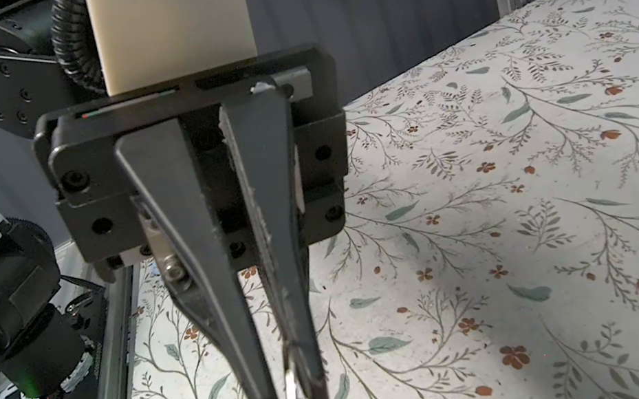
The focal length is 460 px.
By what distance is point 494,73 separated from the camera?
1.924 ft

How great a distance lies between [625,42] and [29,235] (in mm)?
635

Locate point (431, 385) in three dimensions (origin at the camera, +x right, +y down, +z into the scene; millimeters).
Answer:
(70, 109, 304)

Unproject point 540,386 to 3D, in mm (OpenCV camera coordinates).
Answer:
(126, 100, 279)

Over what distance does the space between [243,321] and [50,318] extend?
0.381 m

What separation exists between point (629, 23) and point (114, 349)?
2.181ft

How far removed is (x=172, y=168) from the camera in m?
0.124

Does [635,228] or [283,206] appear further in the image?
[635,228]

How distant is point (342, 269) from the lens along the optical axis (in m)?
0.417

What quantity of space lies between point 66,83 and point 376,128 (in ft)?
1.430

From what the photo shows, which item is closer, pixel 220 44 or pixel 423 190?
pixel 220 44

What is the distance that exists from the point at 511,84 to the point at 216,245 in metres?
0.524

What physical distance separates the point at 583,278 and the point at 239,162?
0.283m

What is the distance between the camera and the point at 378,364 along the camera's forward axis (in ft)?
1.084

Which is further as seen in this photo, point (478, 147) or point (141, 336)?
point (478, 147)

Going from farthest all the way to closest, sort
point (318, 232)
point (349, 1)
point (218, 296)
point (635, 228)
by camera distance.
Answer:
point (349, 1) → point (635, 228) → point (318, 232) → point (218, 296)

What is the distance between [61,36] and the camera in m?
0.147

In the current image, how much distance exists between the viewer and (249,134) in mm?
131

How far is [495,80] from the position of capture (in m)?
0.574

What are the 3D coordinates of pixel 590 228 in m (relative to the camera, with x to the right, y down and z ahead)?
(0.197, 0.019, 0.350)

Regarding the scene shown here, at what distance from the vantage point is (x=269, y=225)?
11.7 centimetres

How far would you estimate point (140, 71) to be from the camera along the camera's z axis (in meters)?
0.142

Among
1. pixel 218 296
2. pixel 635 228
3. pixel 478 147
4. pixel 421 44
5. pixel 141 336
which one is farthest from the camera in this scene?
pixel 421 44
